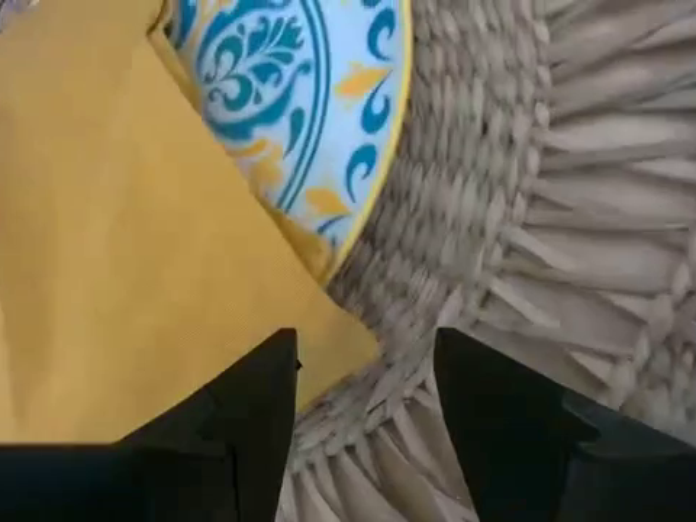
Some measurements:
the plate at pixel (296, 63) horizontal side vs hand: Left.
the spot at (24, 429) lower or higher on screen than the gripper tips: Lower.
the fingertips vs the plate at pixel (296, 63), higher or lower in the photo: Lower.
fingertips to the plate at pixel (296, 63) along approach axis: 7.2 cm.
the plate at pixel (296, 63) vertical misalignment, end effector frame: 6.3 cm up.
